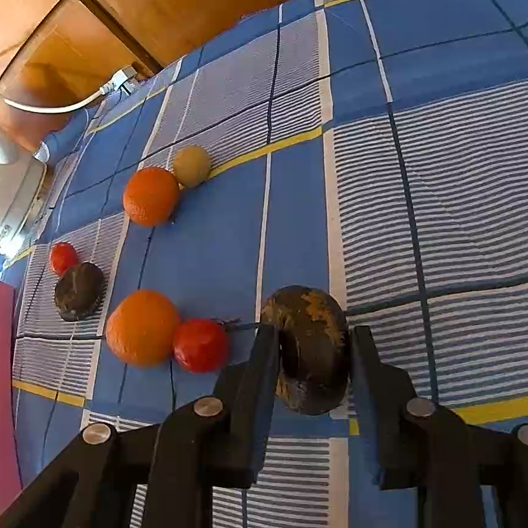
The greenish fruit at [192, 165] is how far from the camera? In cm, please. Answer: 22.9
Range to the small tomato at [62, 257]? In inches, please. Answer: 10.1
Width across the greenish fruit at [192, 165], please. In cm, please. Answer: 2.7
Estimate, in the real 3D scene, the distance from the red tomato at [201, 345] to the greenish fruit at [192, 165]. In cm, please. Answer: 12.4
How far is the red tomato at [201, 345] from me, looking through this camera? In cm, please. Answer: 15.3
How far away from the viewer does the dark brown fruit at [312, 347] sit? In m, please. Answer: 0.121
